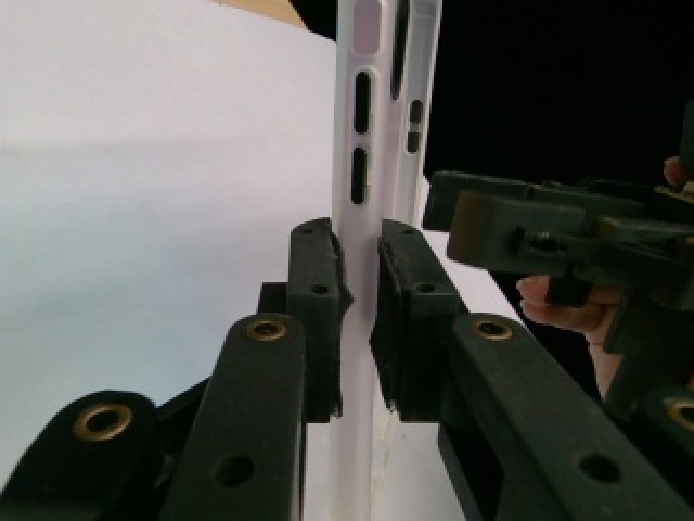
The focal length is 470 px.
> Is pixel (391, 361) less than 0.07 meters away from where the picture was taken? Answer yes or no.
no
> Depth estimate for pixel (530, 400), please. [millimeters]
62
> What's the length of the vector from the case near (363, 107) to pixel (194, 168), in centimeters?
22.5
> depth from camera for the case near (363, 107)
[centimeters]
9.4
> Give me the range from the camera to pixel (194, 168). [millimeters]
294
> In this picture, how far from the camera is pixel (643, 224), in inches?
6.0
